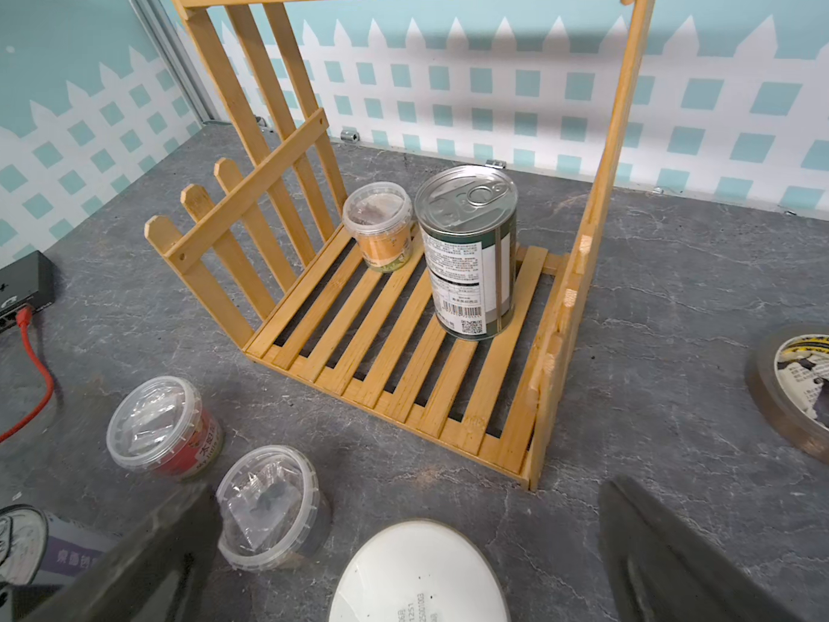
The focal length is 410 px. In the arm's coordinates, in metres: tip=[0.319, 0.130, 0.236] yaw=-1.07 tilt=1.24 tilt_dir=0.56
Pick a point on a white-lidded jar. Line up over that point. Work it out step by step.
White-lidded jar: at (417, 598)
Where the gripper would land: (454, 609)
Error right in the picture ≈ -0.017 m
Error up in the picture ≈ 0.004 m
Picture right, in the arm's axes = (cos(yaw), sin(yaw)) = (cos(-1.07), sin(-1.07)) = (0.480, -0.877)
Picture up, in the arm's axes = (-sin(yaw), cos(yaw)) = (0.877, 0.480)
Move = error right * picture right + error up * picture up = -0.017 * (0.480, -0.877) + 0.004 * (0.877, 0.480) = (-0.005, 0.017) m
Goal = tip + move = (0.319, 0.130) + (-0.005, 0.017) = (0.314, 0.147) m
Distance to move = sqrt((-0.005)^2 + 0.017^2) = 0.018 m
Already lined up (within 0.02 m)? 0.018 < 0.02, so yes
